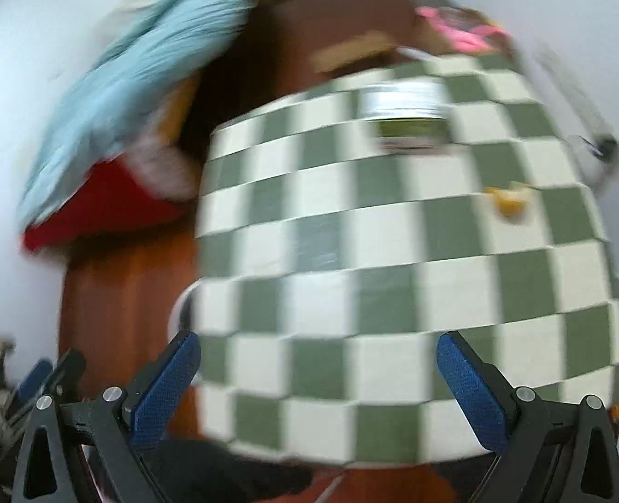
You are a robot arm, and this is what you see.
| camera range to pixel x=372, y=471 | 0.57 m. |
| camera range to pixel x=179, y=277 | 1.02 m. |
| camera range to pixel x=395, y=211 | 0.32 m. |
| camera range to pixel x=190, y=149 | 1.26 m. |
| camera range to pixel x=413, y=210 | 0.31 m. |
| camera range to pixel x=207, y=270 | 0.40 m. |
